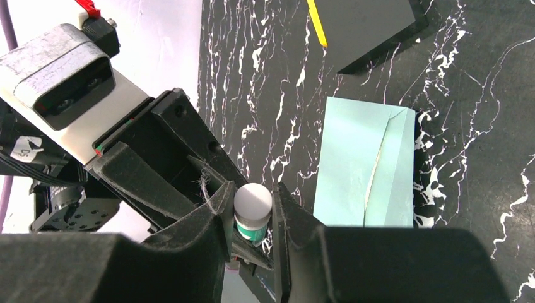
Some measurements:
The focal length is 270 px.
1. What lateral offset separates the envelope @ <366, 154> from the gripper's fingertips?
My estimate is 12.9 cm right.
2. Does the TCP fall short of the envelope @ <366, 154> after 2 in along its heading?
Yes.
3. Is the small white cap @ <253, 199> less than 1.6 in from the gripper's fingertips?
Yes.
